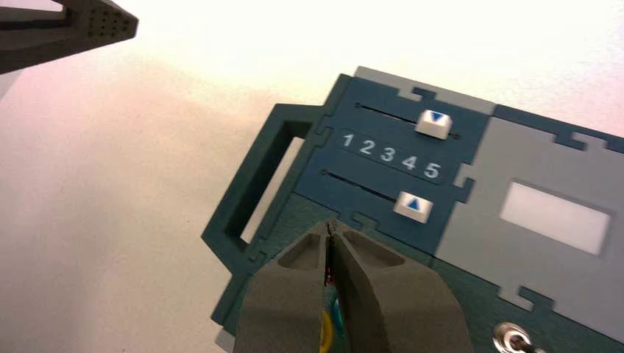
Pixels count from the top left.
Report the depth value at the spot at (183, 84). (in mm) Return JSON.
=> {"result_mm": 395}
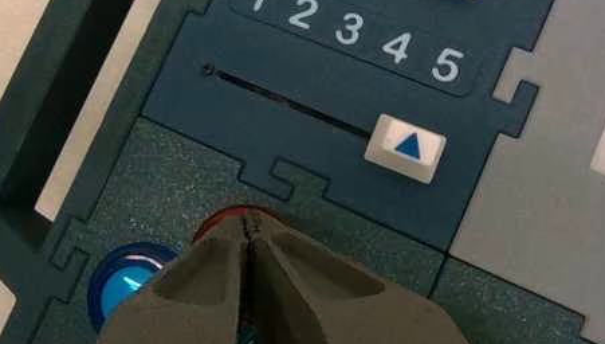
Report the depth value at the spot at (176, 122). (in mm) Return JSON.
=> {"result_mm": 173}
